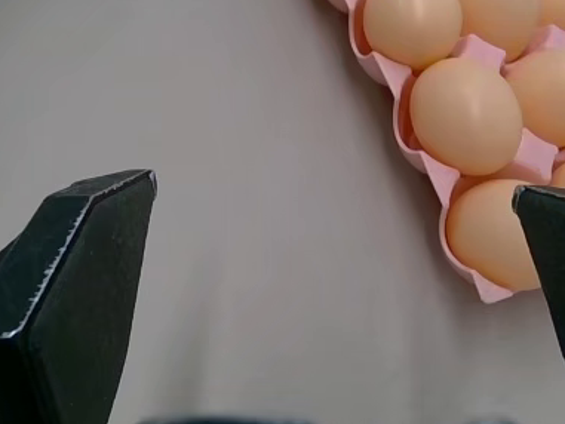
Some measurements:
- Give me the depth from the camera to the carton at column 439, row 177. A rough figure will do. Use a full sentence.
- From where the picture was taken, the carton at column 439, row 177 is about 0.21 meters away.
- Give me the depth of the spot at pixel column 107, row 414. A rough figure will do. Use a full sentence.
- From where the picture was taken, the spot at pixel column 107, row 414 is about 0.08 meters away.
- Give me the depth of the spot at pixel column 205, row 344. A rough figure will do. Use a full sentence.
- From where the picture was taken, the spot at pixel column 205, row 344 is about 0.20 meters away.
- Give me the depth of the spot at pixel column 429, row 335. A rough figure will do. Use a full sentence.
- From where the picture was taken, the spot at pixel column 429, row 335 is about 0.21 meters away.
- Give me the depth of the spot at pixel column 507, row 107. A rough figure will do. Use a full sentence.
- From where the picture was taken, the spot at pixel column 507, row 107 is about 0.21 meters away.
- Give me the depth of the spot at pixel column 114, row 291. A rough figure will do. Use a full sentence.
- From where the picture was taken, the spot at pixel column 114, row 291 is about 0.08 meters away.
